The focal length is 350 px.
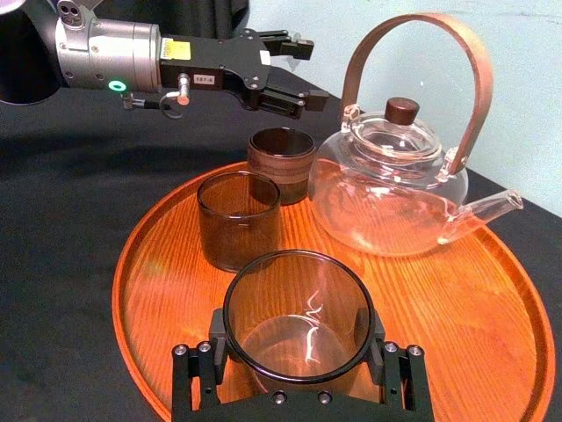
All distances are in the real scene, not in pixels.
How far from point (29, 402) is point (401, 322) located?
24.7 cm

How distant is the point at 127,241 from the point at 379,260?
8.71 inches

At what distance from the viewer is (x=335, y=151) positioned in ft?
1.035

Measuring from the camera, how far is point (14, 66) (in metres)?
0.281

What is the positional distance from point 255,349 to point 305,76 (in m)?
0.694

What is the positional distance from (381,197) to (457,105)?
28.5 cm

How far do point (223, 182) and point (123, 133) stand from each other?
27.2cm

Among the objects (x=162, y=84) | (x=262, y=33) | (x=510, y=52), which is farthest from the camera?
(x=510, y=52)

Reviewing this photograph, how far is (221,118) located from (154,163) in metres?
0.162

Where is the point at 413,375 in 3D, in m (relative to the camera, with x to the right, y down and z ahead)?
(0.054, 0.066, 0.142)

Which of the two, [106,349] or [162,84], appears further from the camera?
[162,84]

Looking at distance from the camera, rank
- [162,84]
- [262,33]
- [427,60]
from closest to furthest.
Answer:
[162,84] → [262,33] → [427,60]

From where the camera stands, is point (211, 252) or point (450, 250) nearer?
point (211, 252)

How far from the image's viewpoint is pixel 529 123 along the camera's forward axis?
40.7 centimetres

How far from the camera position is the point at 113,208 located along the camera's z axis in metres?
0.354

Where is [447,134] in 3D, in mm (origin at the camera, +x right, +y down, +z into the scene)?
(241, -119, 504)

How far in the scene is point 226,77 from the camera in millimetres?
318

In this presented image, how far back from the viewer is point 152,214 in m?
0.326

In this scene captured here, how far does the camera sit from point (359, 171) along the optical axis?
0.966ft

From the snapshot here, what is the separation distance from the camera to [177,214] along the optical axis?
346 mm

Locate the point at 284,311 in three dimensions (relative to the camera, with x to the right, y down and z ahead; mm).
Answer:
(1, 55, 201)

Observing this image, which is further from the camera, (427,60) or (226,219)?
(427,60)

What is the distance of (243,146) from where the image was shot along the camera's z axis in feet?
1.569
